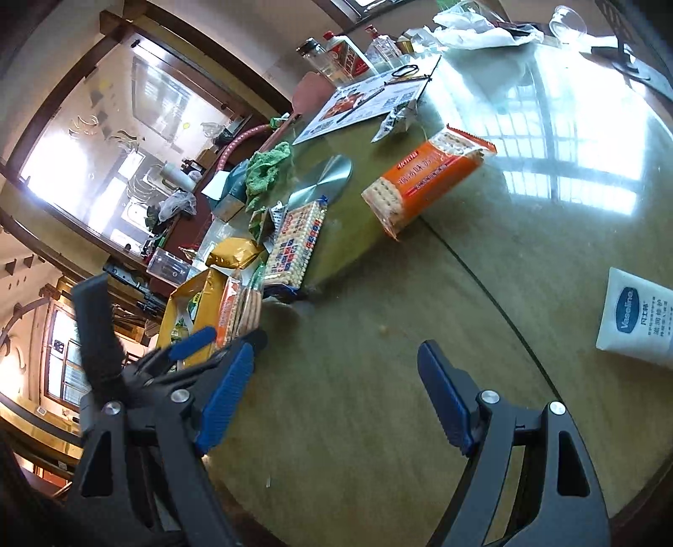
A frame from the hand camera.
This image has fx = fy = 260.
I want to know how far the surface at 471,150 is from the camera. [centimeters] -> 17.0 centimeters
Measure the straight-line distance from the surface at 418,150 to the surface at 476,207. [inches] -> 2.9 inches
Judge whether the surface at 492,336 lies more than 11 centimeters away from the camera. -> yes
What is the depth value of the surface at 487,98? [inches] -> 8.7 inches
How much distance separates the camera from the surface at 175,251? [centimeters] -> 128.4 centimeters
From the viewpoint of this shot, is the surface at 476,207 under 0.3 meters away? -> yes
